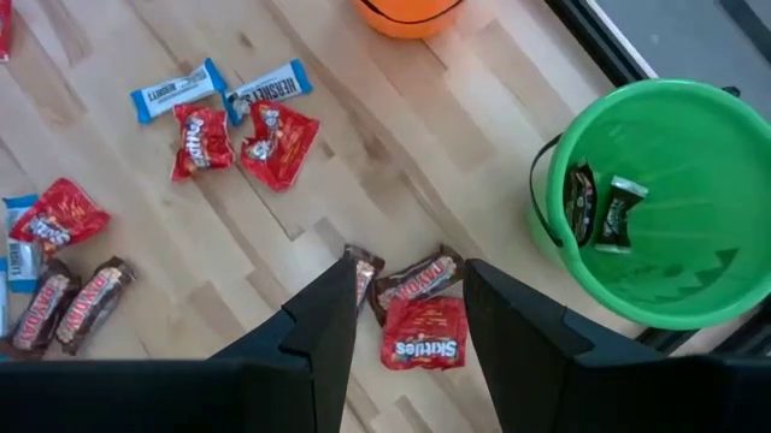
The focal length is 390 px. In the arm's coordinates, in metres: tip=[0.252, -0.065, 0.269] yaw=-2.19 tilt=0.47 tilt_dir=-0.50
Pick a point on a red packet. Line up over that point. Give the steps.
Red packet: at (274, 150)
Spot straight below the gripper: (411, 262)
Offset right in the image ≈ -0.133 m
Offset up in the image ≈ 0.106 m
Image right, in the arm's axes = (cos(yaw), sin(yaw)) = (cos(-2.19), sin(-2.19)) = (-0.580, -0.814)
Image up, in the arm's axes = (-sin(yaw), cos(yaw)) = (0.814, -0.580)
Move = offset right * image right + offset up * image up = -0.133 * (-0.580, -0.814) + 0.106 * (0.814, -0.580) = (0.163, 0.047) m
Goal = tip + move = (0.252, -0.065) + (0.163, 0.047) = (0.415, -0.018) m
Length of the move = sqrt(0.163^2 + 0.047^2) = 0.170 m
Already lined up (within 0.02 m)? 0.170 >= 0.02, so no
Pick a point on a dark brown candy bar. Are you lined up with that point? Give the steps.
Dark brown candy bar: at (370, 264)
Spot straight below the gripper: (411, 262)
Offset right in the image ≈ -0.038 m
Offset up in the image ≈ -0.001 m
Image right, in the arm's axes = (cos(yaw), sin(yaw)) = (cos(-2.19), sin(-2.19)) = (-0.580, -0.814)
Image up, in the arm's axes = (-sin(yaw), cos(yaw)) = (0.814, -0.580)
Move = offset right * image right + offset up * image up = -0.038 * (-0.580, -0.814) + (-0.001) * (0.814, -0.580) = (0.021, 0.032) m
Goal = tip + move = (0.252, -0.065) + (0.021, 0.032) = (0.273, -0.033) m
Length of the move = sqrt(0.021^2 + 0.032^2) = 0.038 m
Lined up (within 0.02 m)? 0.038 >= 0.02, so no
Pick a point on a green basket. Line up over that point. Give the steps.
Green basket: at (670, 134)
Spot straight below the gripper: (411, 262)
Offset right in the image ≈ 0.201 m
Offset up in the image ≈ 0.102 m
Image right, in the arm's axes = (cos(yaw), sin(yaw)) = (cos(-2.19), sin(-2.19)) = (-0.580, -0.814)
Image up, in the arm's axes = (-sin(yaw), cos(yaw)) = (0.814, -0.580)
Move = offset right * image right + offset up * image up = 0.201 * (-0.580, -0.814) + 0.102 * (0.814, -0.580) = (-0.034, -0.223) m
Goal = tip + move = (0.252, -0.065) + (-0.034, -0.223) = (0.218, -0.288) m
Length of the move = sqrt((-0.034)^2 + (-0.223)^2) = 0.226 m
Already lined up (within 0.02 m)? 0.226 >= 0.02, so no
